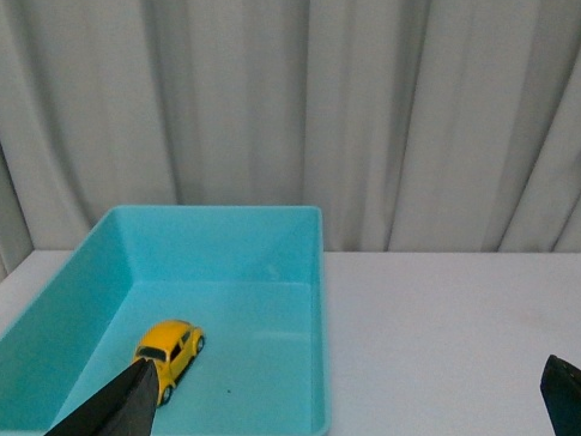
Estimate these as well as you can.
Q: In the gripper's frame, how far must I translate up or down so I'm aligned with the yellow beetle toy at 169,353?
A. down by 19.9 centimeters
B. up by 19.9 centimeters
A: A. down by 19.9 centimeters
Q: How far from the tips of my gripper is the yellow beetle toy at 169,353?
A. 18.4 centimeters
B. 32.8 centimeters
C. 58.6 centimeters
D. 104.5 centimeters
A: B. 32.8 centimeters
